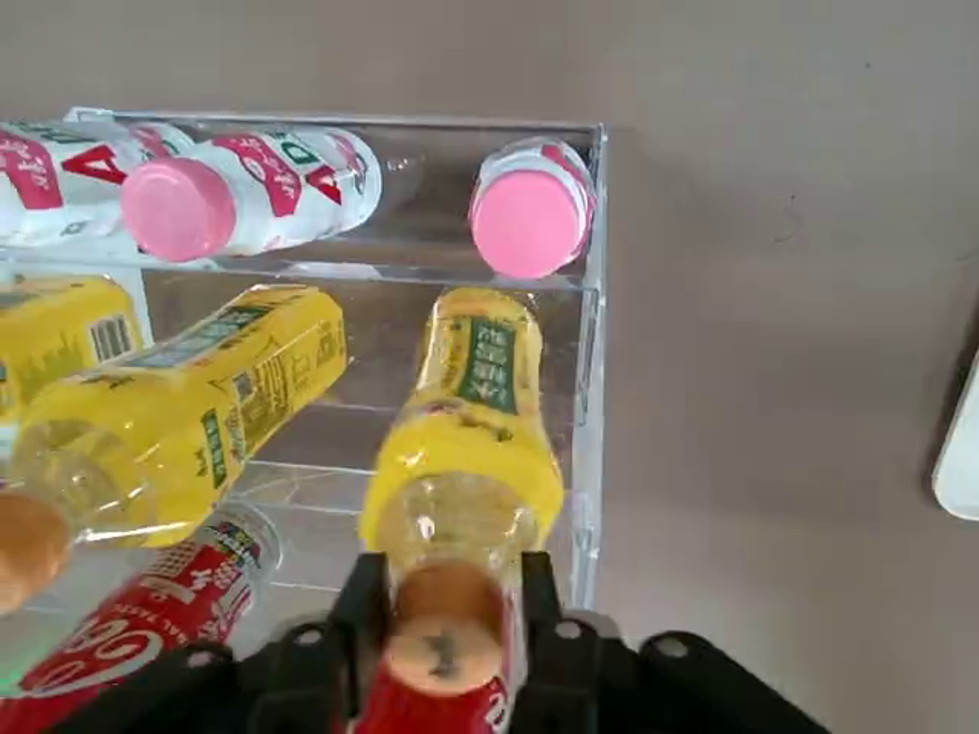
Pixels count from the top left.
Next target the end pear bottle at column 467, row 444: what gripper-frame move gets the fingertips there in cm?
It's 0.1 centimeters to the right, 3.0 centimeters up and 2.4 centimeters forward.
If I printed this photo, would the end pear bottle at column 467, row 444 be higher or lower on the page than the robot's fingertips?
The end pear bottle at column 467, row 444 is higher in the photo.
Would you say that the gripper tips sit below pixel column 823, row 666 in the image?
No.
